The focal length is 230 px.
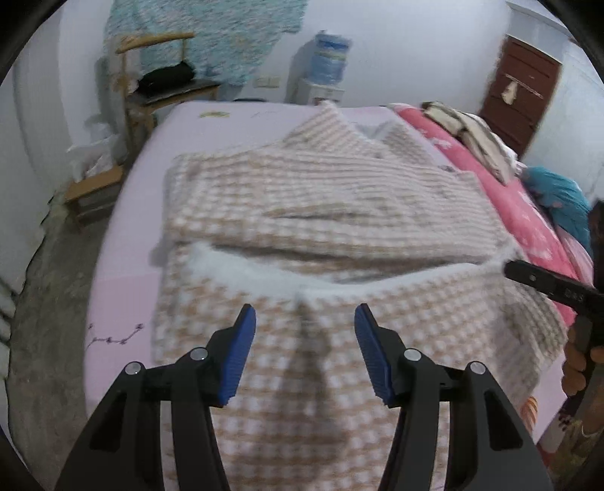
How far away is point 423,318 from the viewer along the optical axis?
144 mm

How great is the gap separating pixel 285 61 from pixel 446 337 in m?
1.766

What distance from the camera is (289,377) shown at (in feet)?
0.403

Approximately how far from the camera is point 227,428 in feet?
0.308

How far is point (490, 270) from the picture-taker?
0.191 meters

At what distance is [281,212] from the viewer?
17.8 centimetres

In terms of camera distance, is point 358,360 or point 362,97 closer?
point 358,360

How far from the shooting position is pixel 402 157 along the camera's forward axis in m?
0.317

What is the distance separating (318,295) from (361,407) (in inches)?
3.02

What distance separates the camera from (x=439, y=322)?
142 mm

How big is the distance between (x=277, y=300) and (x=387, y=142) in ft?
1.051

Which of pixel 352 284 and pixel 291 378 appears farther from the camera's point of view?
pixel 352 284

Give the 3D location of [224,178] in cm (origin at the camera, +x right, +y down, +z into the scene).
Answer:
(-6.9, -6.8, 19.0)

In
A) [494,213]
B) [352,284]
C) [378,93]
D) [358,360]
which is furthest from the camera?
[378,93]

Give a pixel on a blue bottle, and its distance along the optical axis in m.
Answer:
[328,60], 1.095 m

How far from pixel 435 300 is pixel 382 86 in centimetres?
193.2

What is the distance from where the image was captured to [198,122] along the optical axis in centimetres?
32.9

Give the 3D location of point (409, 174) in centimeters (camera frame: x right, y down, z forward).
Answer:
(13.7, -10.2, 26.1)
